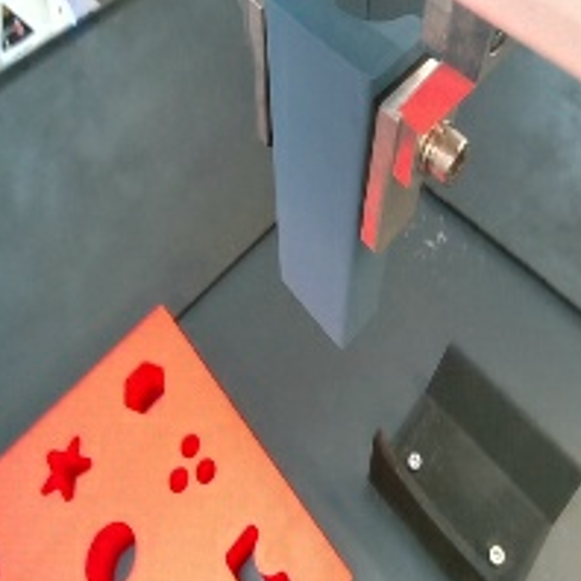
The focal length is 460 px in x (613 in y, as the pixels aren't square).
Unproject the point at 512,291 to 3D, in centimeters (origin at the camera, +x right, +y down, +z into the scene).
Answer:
(21.6, 0.1, 44.2)

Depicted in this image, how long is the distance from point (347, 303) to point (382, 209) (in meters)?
0.046

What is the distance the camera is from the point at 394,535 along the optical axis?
36.1cm

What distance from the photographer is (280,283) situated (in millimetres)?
470

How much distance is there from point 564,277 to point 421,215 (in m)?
0.145

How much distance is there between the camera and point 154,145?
431 millimetres

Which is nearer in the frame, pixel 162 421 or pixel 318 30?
pixel 318 30

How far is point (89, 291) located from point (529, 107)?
0.436m

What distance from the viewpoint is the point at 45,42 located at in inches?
16.03

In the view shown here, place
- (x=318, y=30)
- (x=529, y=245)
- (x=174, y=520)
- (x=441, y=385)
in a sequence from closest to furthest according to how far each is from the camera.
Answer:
(x=318, y=30), (x=174, y=520), (x=441, y=385), (x=529, y=245)

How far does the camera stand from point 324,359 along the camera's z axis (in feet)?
1.406

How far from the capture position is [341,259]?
16.3 cm

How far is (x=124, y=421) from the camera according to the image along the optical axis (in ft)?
1.198

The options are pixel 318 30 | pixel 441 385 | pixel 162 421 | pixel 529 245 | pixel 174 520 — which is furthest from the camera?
pixel 529 245

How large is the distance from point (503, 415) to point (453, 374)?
0.044 m

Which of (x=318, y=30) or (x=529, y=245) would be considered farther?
(x=529, y=245)

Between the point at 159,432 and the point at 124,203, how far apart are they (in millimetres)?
164

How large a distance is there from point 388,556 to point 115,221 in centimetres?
31.5

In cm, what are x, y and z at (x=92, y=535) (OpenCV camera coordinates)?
(-13.9, 12.9, 33.1)

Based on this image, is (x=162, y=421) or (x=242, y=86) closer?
(x=162, y=421)

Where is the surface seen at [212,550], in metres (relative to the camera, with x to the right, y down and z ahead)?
(-0.053, 0.133, 0.321)

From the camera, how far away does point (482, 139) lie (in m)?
0.461

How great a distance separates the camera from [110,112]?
412mm
